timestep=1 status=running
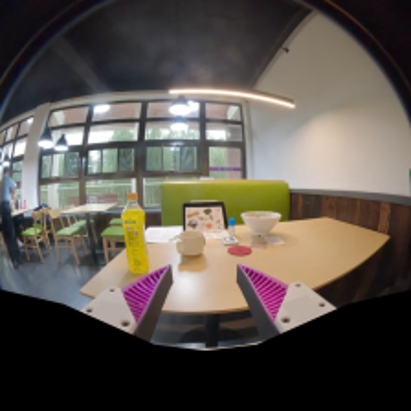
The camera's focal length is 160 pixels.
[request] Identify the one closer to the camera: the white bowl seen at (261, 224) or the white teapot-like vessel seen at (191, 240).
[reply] the white teapot-like vessel
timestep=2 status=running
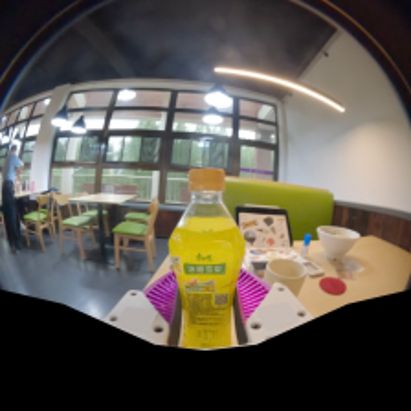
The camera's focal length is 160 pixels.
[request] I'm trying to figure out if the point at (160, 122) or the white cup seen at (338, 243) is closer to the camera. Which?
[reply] the white cup seen at (338, 243)
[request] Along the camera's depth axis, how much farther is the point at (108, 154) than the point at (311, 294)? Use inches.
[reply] 96.3 inches
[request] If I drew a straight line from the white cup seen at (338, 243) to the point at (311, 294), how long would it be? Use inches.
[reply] 10.0 inches
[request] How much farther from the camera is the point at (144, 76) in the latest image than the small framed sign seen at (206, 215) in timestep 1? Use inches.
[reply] 53.4 inches
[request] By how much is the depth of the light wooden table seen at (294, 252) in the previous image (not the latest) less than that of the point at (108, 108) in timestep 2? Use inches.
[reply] 76.1 inches
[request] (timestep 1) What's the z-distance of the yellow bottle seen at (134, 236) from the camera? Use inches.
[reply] 15.2 inches
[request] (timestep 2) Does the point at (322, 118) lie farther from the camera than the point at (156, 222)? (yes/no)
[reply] no
